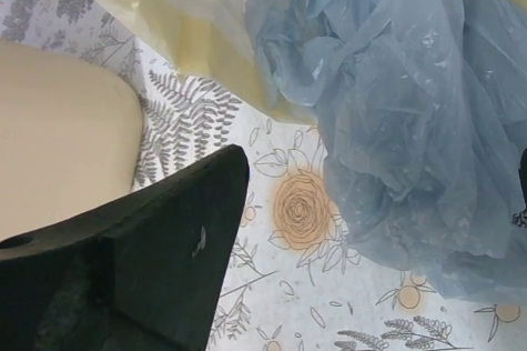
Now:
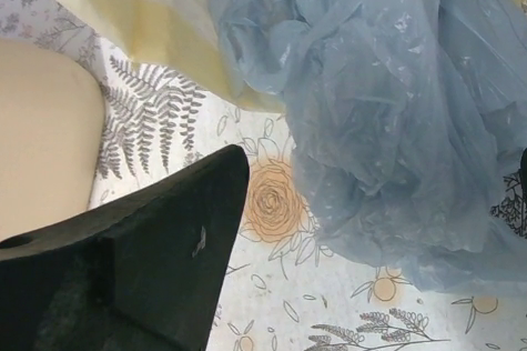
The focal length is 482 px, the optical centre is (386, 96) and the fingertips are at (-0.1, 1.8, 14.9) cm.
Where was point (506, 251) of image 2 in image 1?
out of view
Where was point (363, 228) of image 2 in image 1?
[390, 232]
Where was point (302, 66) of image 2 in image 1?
[335, 79]
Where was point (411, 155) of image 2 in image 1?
[437, 162]
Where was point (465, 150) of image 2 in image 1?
[488, 159]
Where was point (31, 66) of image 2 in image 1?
[76, 78]
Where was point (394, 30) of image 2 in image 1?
[421, 45]
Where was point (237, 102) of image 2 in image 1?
[271, 114]
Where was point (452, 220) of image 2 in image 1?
[475, 225]
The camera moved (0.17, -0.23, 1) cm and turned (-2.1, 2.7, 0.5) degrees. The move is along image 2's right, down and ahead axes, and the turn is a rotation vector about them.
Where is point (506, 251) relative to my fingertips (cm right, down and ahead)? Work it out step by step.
Match in image 1: out of view, so can't triangulate
Estimated depth ≈ 18.8 cm
Right of the camera = (x − centre x) × depth / focal length = (506 − 386) × 18.8 / 482 = 4.7 cm
Down from the camera = (y − centre y) × depth / focal length = (251 − 96) × 18.8 / 482 = 6.0 cm
From the fingertips = (right, down, depth) − fingertips = (4.7, 6.0, 18.8) − (-0.1, 1.8, 14.9) = (4.8, 4.2, 3.9) cm
Would closing now pinch that exact spot? no
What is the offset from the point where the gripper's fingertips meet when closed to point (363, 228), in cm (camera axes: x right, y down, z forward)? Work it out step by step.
Match in image 1: (390, 232)
Lens distortion: small
Without the rotation = (390, 232) rotated by (2.1, -2.7, -0.5) degrees = (368, 213)
Disparity in y = 213 − 228 = -15 px
Pixels from centre = 213 − 96 = 117 px
Depth = (focal length × move down − pixels from centre × move ahead) / disparity = (482 × (-0.23) − 117 × 1) / (-15) = (-110.86 − 117) / (-15) = -227.86 / (-15) = 15.2 cm
Right of the camera = (x − centre x) × depth / focal length = (363 − 386) × 15.2 / 482 = -0.7 cm
Down from the camera = (y − centre y) × depth / focal length = (228 − 96) × 15.2 / 482 = 4.2 cm
From the fingertips = (right, down, depth) − fingertips = (-0.7, 4.2, 15.2) − (-0.1, 1.8, 14.9) = (-0.6, 2.4, 0.3) cm
Would closing now pinch that exact spot? maybe
